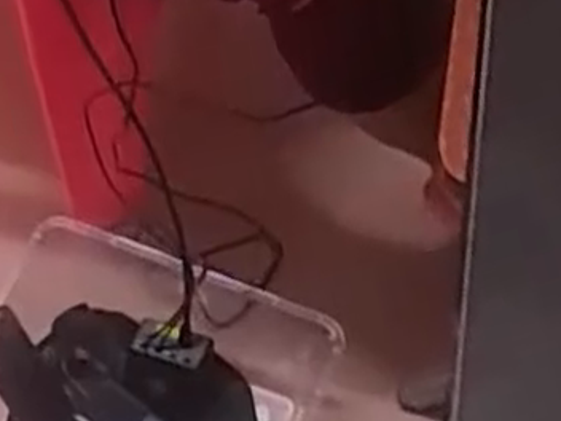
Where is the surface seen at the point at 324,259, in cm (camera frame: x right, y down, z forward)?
(4.7, 5.3, 125.0)

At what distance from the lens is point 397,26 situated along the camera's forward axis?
802 millimetres

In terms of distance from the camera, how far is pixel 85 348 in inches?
44.39

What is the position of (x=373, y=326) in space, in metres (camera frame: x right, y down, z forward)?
(0.103, 0.129, 1.284)

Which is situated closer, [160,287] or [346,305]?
[160,287]

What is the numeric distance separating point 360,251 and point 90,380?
326 millimetres

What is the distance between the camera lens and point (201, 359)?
1079mm

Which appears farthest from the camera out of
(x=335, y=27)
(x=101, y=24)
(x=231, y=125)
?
(x=231, y=125)

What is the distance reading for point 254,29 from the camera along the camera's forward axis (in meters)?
0.988

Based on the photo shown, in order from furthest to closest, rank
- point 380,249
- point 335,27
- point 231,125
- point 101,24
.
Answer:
1. point 380,249
2. point 231,125
3. point 101,24
4. point 335,27

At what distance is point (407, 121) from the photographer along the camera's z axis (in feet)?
2.925

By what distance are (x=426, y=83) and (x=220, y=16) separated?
0.213m

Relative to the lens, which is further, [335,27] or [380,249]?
[380,249]

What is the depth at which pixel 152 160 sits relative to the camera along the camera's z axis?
115.9 cm

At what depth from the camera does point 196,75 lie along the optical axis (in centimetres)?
104.4

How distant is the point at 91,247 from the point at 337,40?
0.449 m

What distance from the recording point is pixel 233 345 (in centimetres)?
114.8

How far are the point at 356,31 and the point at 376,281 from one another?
0.501 metres

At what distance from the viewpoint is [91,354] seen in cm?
112.5

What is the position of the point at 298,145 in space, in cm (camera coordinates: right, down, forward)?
(1.8, -6.4, 114.8)

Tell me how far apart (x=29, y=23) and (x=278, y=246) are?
35.5cm

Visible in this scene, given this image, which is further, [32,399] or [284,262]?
[284,262]

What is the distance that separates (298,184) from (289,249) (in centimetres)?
8.9
